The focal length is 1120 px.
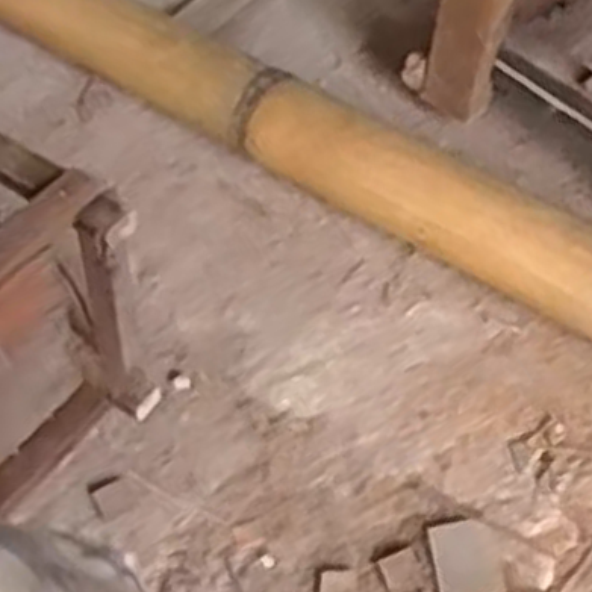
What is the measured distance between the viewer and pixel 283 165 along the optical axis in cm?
107.3

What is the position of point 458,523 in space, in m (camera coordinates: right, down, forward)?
(0.135, 0.187, 0.937)

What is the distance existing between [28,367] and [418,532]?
345mm

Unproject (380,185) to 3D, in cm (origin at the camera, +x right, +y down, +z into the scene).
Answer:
(7.8, -10.2, 102.3)

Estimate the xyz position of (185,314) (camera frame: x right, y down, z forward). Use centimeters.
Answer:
(-10.3, 1.6, 107.0)

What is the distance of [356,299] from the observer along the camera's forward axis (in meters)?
1.053

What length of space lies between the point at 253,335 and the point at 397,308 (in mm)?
136

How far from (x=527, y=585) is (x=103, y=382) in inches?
15.42

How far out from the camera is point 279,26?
1.300 m

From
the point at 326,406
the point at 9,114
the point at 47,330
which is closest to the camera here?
the point at 47,330

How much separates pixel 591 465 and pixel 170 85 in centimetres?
54.4

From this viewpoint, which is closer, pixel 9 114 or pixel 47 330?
pixel 47 330

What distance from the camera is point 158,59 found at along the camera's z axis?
3.675 feet

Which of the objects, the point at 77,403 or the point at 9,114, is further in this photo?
the point at 9,114

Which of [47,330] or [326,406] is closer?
[47,330]

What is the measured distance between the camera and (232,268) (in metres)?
1.083

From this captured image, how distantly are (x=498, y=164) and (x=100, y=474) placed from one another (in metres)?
0.530

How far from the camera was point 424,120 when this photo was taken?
3.978 ft

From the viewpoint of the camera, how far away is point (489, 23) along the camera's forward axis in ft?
3.504

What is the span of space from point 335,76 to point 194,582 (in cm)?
58.5

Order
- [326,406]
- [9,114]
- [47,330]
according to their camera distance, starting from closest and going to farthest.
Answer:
[47,330]
[326,406]
[9,114]

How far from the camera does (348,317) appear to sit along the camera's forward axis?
104.4cm

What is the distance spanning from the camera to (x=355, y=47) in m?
1.294
